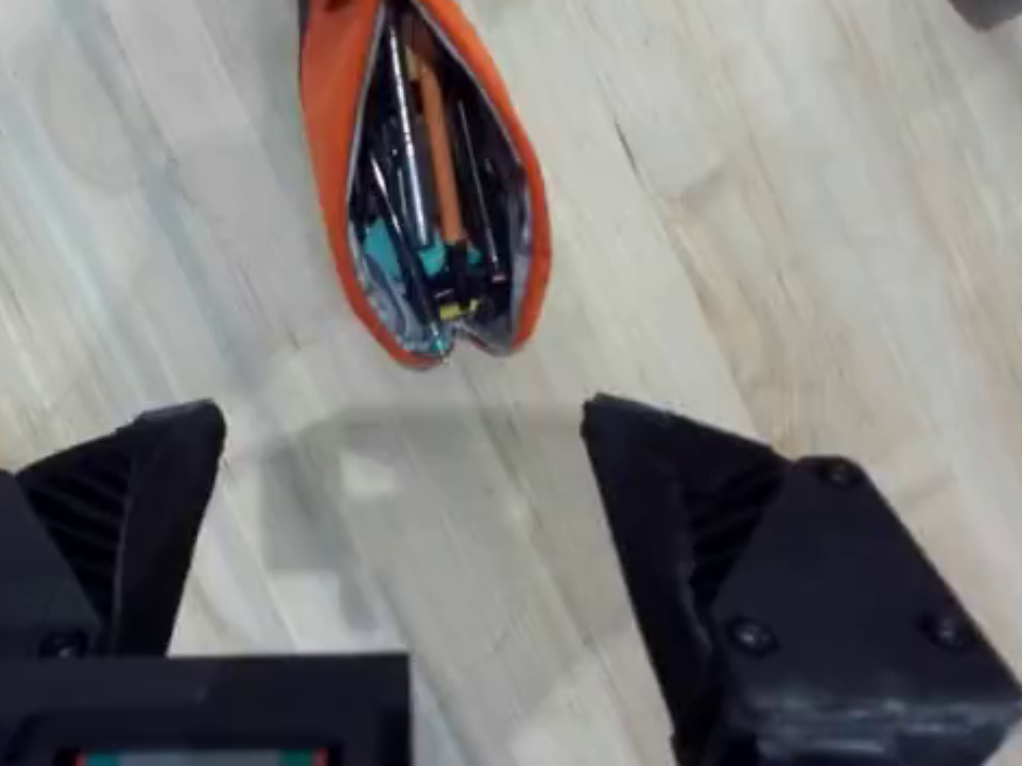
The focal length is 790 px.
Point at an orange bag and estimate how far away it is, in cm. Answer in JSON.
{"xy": [424, 161], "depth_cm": 39.9}
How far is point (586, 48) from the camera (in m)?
0.43
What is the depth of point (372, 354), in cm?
43.5
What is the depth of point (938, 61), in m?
0.44
